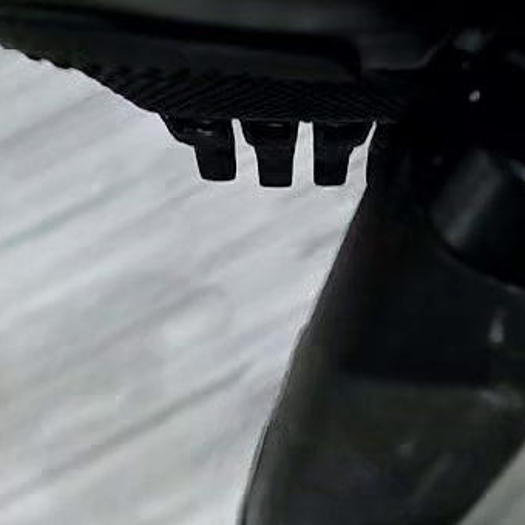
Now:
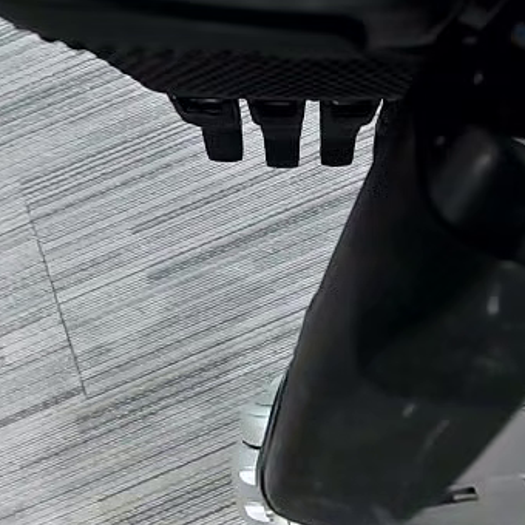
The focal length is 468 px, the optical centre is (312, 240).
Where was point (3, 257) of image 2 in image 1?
[130, 242]
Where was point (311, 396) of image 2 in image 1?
on the gripper
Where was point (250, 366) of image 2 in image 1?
hidden
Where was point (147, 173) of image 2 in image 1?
hidden
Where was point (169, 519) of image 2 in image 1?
hidden
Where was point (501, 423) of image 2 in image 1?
on the gripper
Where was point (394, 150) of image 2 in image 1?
on the gripper
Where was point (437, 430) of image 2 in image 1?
on the gripper
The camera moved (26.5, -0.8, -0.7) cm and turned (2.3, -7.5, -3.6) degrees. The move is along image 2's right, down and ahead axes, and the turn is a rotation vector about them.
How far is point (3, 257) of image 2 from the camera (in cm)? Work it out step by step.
Match in image 1: (130, 242)
Lens distortion: small
Without the rotation = (130, 242) rotated by (-2.3, 7.5, 3.6) degrees = (197, 251)
Disparity in x = 197 - 3 = 194 px
Pixels from centre = 197 - 312 = -115 px
Depth = (focal length * move right - pixels from centre * move ahead) / disparity = (468 * 26.5 - (-115) * (-0.7)) / 194 = (12402 - 80.5) / 194 = 12321.5 / 194 = 63.5 cm
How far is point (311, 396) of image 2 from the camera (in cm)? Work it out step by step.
Match in image 1: it moves with the camera, so can't triangulate
Depth ≈ 8.2 cm
